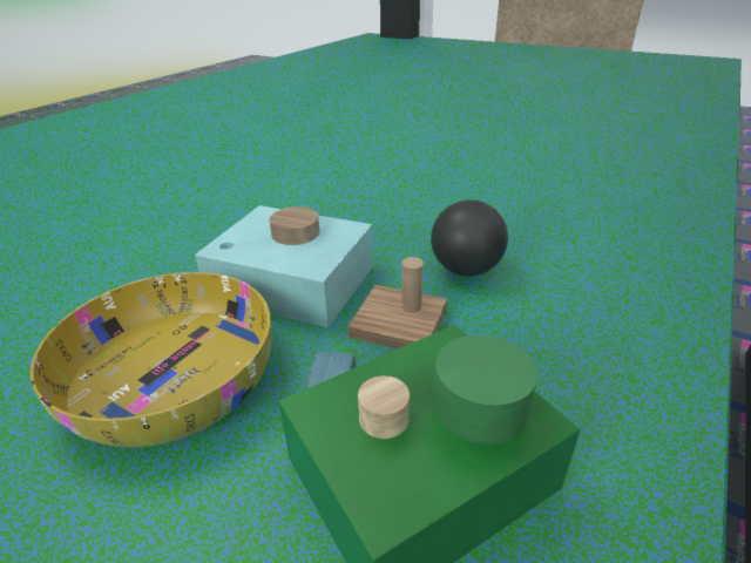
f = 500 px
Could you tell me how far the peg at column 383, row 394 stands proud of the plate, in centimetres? about 1.7 cm
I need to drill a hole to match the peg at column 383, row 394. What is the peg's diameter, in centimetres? about 2.5 cm
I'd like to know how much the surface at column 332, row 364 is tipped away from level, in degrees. about 0°
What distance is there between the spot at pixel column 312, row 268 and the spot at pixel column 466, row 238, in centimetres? about 12.7 cm
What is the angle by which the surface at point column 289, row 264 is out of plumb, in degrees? about 90°
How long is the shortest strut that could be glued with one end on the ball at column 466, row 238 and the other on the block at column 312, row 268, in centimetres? about 5.2 cm
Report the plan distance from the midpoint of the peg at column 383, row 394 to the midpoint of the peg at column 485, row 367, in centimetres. about 5.1 cm
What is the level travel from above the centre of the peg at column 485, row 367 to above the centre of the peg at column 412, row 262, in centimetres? about 13.9 cm
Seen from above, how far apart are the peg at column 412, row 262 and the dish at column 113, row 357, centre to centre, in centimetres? about 18.3 cm
